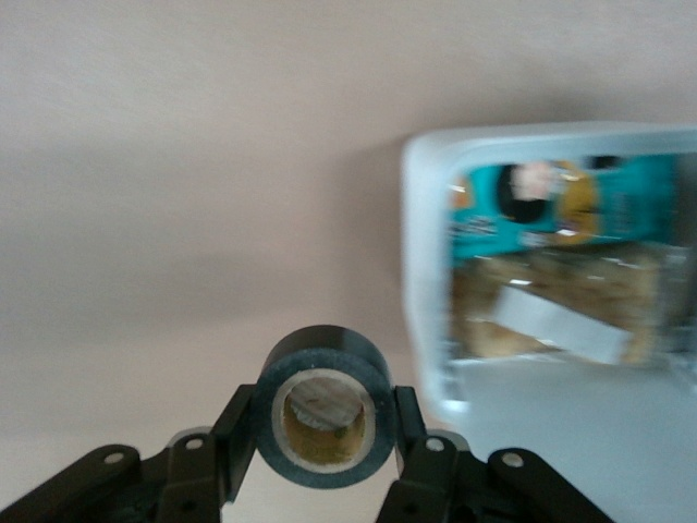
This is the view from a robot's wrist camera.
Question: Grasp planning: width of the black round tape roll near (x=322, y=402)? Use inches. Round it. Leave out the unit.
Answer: 2

